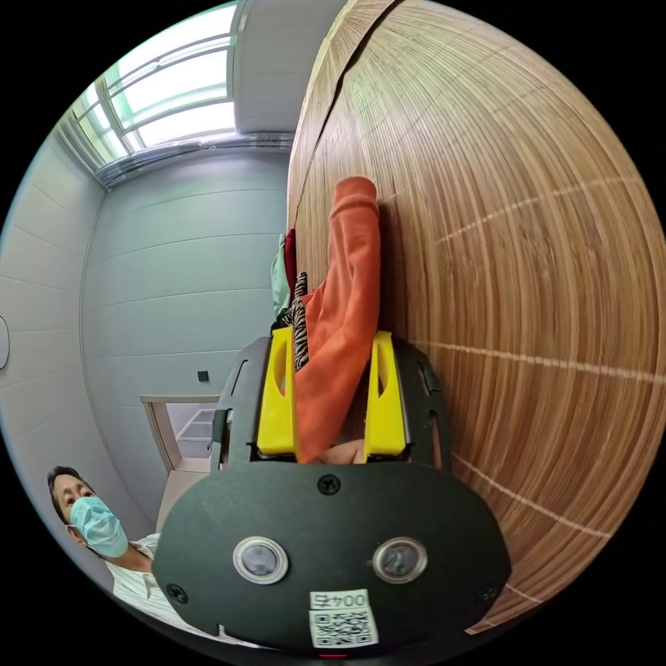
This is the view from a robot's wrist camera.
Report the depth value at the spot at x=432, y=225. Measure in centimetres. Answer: Approximately 10.3cm.
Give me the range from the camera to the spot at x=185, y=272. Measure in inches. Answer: Approximately 54.0in.
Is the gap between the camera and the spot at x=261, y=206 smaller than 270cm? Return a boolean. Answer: True
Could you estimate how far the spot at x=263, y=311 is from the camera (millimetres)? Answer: Approximately 1604mm.
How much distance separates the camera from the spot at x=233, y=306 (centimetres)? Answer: Approximately 152.8cm.
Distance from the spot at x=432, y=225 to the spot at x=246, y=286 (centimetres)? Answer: Approximately 170.7cm.
